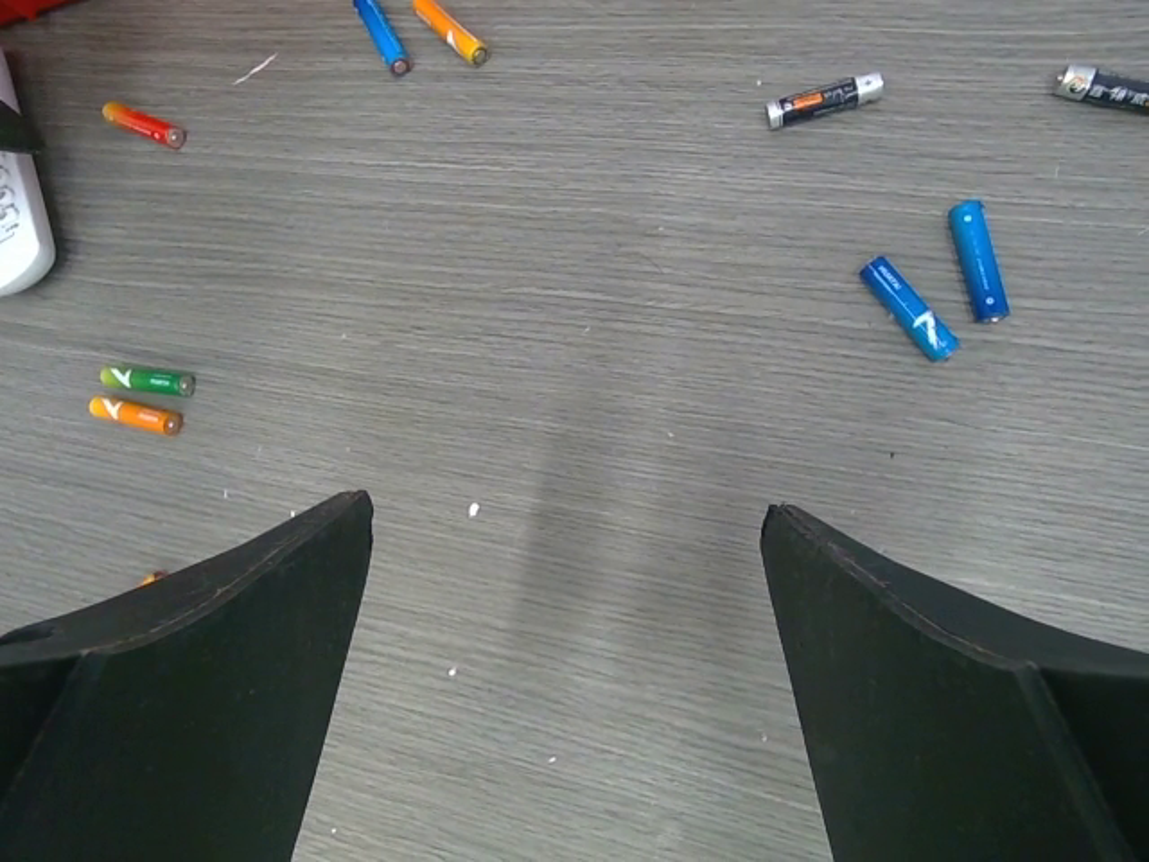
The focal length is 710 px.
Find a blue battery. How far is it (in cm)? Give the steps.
Pixel: (884, 279)
Edges: (869, 265), (949, 355)
Apparent span = √((949 − 869)² + (355 − 265)²) = 120 px
Real span ≈ 4.1 cm
Distance = focal length × real span ÷ apparent span = 710 × 4.1 ÷ 120 = 24.3 cm
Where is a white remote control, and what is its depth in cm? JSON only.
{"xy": [26, 232], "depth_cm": 31.9}
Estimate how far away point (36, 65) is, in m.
0.363
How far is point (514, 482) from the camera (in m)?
0.273
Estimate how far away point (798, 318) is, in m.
0.259
